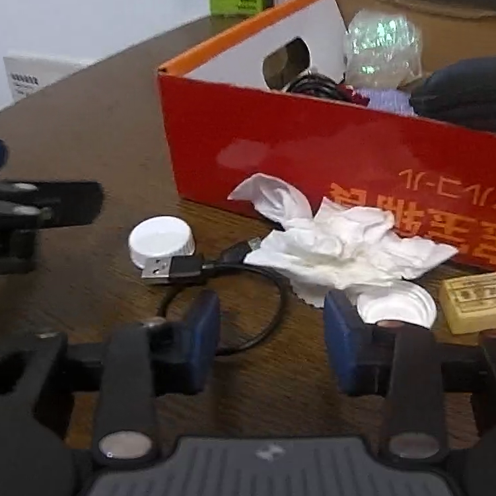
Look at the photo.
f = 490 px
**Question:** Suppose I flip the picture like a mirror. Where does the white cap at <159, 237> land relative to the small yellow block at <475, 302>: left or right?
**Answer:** Right

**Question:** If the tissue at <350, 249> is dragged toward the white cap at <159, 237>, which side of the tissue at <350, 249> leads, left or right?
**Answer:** Left

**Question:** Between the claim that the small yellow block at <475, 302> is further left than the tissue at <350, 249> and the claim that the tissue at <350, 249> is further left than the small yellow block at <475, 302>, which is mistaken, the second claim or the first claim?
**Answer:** The first claim

